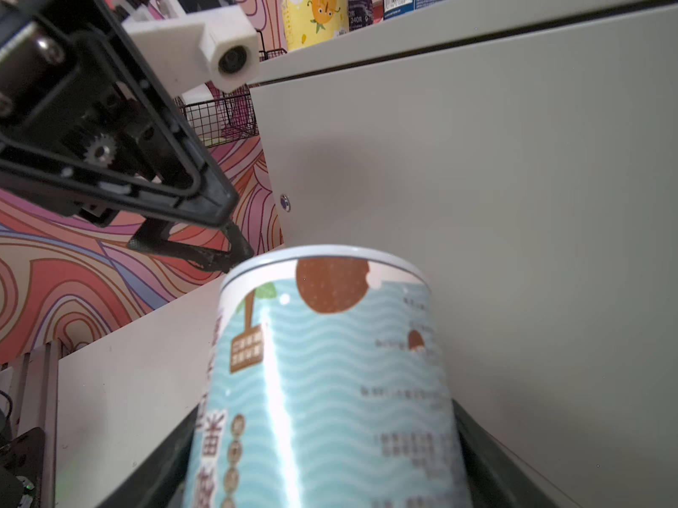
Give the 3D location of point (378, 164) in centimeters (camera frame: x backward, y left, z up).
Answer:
(-26.3, -3.5, 7.7)

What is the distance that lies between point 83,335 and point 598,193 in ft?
2.50

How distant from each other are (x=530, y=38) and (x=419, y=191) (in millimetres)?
110

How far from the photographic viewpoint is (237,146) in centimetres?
63.4

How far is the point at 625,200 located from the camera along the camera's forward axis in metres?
0.14

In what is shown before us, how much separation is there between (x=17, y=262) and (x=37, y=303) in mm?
76

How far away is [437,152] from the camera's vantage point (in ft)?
0.70

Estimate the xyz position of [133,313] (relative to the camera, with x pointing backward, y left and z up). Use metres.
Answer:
(-0.585, 0.436, -0.119)

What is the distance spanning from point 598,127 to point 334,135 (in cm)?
20.9

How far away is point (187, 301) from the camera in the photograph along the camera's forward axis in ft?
1.84

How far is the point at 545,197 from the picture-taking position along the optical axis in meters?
0.17

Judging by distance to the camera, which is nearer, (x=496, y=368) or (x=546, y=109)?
(x=546, y=109)

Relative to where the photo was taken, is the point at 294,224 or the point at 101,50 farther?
the point at 294,224

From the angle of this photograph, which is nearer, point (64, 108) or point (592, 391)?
point (64, 108)

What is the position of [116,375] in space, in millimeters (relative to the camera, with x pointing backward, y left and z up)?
(-423, 343, -175)

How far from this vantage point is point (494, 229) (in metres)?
0.20

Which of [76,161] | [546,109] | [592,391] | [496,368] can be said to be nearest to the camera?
[76,161]

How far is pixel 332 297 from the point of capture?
0.07 m

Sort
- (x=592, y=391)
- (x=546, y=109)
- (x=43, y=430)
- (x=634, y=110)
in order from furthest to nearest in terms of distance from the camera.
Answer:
(x=43, y=430), (x=592, y=391), (x=546, y=109), (x=634, y=110)

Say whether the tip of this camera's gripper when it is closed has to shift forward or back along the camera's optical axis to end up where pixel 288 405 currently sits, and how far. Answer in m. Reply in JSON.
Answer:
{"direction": "back", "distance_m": 0.035}

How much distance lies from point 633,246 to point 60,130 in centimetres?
25.2

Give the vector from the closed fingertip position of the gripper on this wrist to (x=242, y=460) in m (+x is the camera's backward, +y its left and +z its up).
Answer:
(0.037, 0.015, 0.011)

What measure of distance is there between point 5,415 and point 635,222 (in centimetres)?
51.4

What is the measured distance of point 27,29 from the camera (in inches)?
3.12

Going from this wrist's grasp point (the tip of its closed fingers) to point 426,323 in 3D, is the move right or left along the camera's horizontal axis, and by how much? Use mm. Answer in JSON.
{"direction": "right", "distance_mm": 29}

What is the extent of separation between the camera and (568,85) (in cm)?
14.4

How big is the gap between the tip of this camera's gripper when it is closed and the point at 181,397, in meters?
0.38
